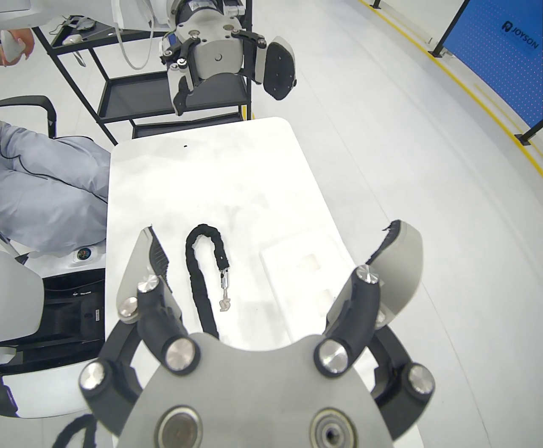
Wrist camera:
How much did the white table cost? Can't tell from the photo
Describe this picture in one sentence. A gripper reaches over a white table holding a black, cord-like item with a metal end and a pale flat object, with another robot gripper, a dark shelved cart and a seated person nearby.
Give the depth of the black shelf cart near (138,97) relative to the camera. 1.070 m
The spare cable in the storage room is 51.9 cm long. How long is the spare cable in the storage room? 51.9 cm
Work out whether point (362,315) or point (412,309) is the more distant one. point (412,309)
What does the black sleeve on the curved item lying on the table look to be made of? Fabric
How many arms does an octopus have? An octopus has eight arms.
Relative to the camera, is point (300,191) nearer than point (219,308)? no
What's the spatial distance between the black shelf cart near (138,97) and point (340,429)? 1.425 m
